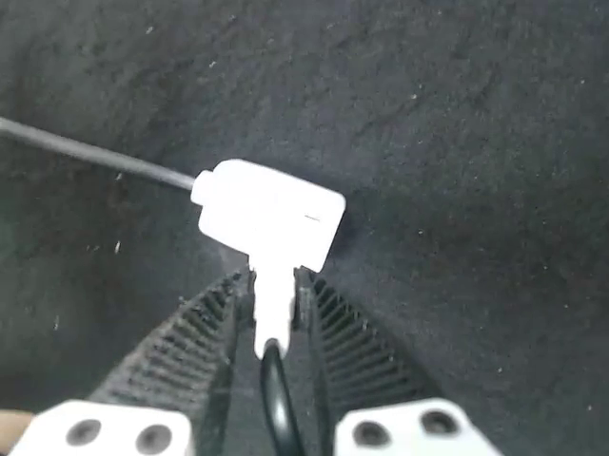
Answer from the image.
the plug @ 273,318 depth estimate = 11.9 centimetres
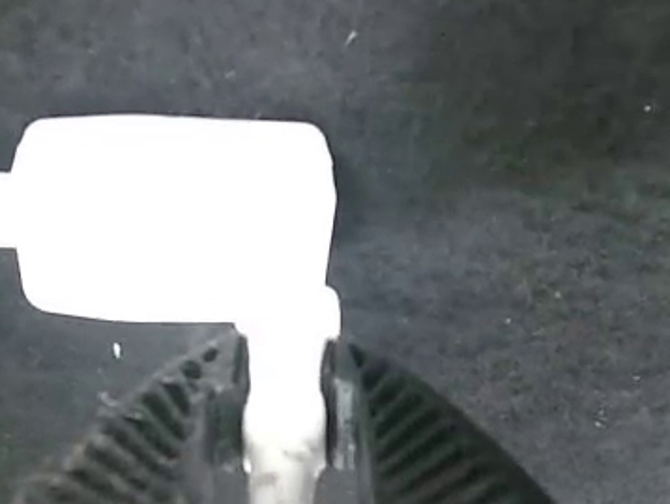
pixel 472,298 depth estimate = 16.5 centimetres
